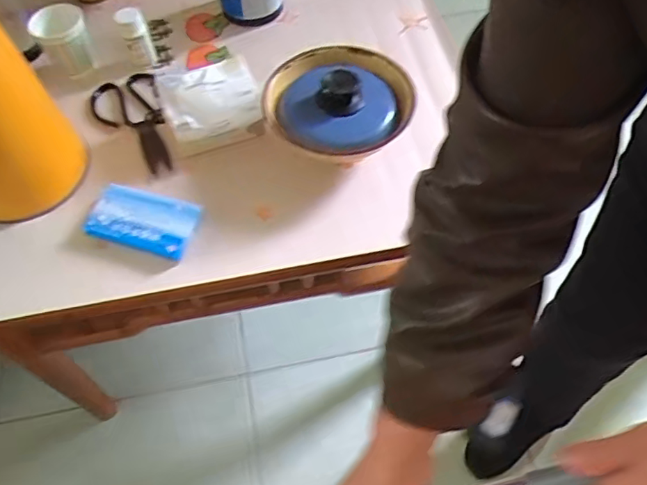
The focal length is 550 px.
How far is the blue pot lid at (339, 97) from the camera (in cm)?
66.5
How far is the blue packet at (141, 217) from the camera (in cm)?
65.5
